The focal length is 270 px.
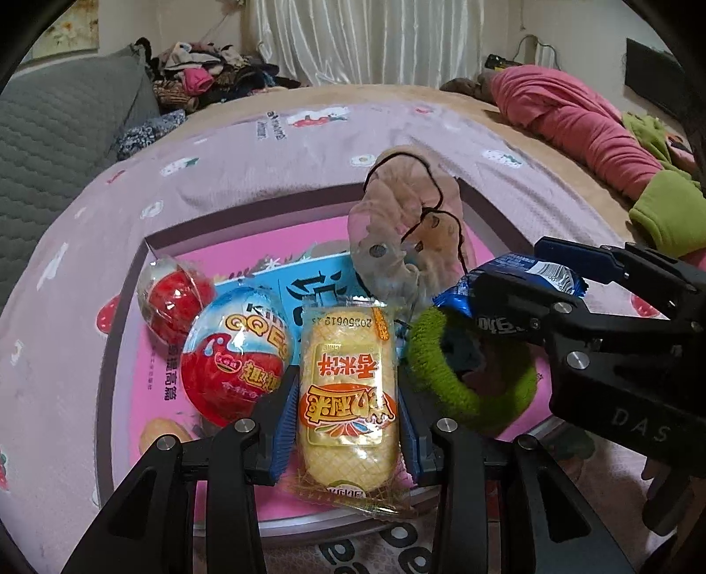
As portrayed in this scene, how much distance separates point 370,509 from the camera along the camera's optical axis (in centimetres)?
8.0

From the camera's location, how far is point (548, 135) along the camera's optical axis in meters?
0.49

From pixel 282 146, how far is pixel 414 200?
292 mm

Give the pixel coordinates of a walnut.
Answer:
(159, 433)

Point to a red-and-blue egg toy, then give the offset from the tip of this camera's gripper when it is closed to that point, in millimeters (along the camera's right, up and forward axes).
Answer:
(234, 353), offset (-45, 15, -31)

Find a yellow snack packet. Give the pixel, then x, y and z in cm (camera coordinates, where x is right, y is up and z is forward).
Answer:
[346,398], at (-0.1, -3.5, 9.5)

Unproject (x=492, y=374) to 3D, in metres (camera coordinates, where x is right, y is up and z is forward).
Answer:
(0.085, -0.042, 0.141)

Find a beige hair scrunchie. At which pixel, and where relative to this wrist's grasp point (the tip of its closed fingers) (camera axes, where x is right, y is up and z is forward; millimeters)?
(410, 239), offset (37, 73, 26)

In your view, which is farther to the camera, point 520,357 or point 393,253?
point 393,253

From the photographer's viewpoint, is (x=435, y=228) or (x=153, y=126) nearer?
(x=435, y=228)

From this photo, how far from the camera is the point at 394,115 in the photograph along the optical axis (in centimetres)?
47.5

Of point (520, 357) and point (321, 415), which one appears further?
point (520, 357)

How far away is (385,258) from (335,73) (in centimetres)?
231.6

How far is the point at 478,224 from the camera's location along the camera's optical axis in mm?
219

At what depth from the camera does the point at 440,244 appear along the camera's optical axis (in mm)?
155

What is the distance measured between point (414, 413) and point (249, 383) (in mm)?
62

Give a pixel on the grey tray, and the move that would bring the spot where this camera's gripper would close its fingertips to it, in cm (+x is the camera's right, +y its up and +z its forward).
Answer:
(128, 309), offset (-16.4, 3.0, 2.4)

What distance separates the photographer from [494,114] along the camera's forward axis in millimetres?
664

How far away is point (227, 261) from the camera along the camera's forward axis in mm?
204

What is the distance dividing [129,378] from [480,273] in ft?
0.72

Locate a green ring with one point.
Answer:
[471,375]

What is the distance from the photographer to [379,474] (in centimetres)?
8.3

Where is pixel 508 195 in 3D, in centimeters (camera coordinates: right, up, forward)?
(18.9, 12.7, 26.4)
